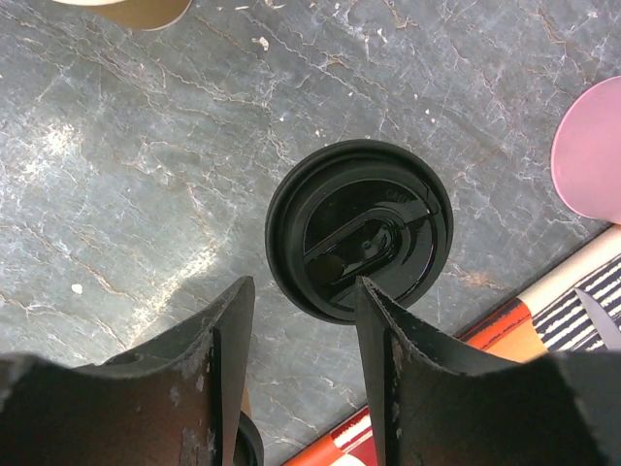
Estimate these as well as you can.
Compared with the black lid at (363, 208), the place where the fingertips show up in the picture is lower.
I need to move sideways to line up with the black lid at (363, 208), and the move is 1.1 inches right.
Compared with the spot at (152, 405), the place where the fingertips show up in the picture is higher.
